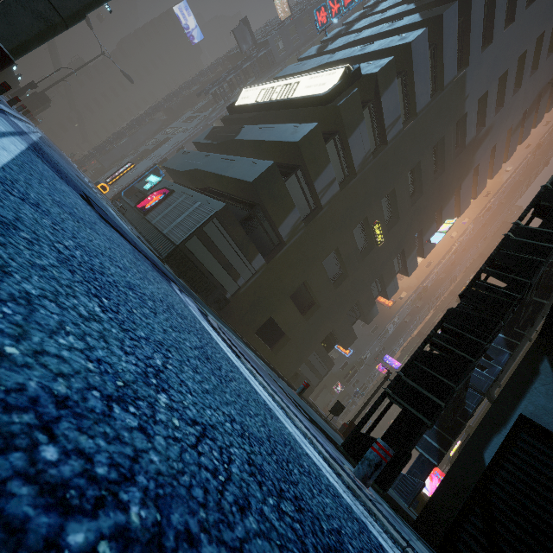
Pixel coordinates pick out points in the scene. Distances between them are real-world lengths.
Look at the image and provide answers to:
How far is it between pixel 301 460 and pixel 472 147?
29366 mm

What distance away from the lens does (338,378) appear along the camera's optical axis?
34000mm

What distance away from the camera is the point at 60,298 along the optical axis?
1.01 meters

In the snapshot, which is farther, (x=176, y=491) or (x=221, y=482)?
(x=221, y=482)

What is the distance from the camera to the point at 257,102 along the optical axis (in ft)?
59.6

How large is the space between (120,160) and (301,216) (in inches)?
1655

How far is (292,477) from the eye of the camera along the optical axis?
59.8 inches

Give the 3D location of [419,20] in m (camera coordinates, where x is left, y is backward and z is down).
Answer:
(-8.43, -16.30, -15.10)

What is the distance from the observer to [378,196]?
1808 cm

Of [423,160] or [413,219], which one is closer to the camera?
[423,160]

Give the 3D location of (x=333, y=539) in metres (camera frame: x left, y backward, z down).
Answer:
(-0.26, -1.26, 1.20)

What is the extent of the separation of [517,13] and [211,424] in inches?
1258

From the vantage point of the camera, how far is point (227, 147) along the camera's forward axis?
1798 cm

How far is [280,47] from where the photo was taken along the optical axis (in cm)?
3919

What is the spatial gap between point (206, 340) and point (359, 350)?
33941 millimetres

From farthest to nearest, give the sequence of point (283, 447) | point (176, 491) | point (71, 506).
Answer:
point (283, 447), point (176, 491), point (71, 506)

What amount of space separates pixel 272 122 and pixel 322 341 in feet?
52.8

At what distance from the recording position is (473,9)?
1669cm

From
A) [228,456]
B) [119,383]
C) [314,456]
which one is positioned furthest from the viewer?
[314,456]

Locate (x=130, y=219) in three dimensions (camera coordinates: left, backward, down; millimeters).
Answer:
(8359, -15781, -3280)

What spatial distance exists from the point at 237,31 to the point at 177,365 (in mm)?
49425

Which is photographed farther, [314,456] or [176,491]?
[314,456]

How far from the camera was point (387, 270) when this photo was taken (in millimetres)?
22500
